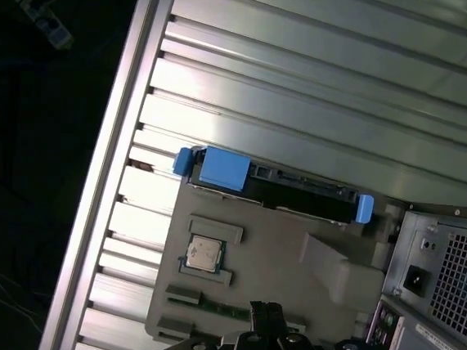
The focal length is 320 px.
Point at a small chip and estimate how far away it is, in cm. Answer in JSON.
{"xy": [204, 250], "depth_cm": 33.2}
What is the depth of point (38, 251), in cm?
114.6
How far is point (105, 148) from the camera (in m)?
0.341
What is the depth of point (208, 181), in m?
0.184
